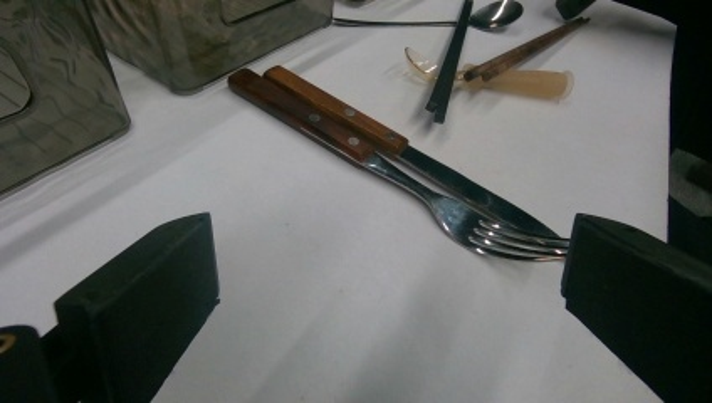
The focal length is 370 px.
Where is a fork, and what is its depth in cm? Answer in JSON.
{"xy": [487, 237], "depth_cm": 17.4}
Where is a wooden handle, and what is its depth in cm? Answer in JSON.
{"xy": [387, 140], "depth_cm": 19.9}
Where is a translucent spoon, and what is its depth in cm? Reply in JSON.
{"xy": [543, 84], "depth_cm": 26.4}
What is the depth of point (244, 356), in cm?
12.9
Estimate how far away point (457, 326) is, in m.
0.148
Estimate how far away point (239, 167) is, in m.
0.184
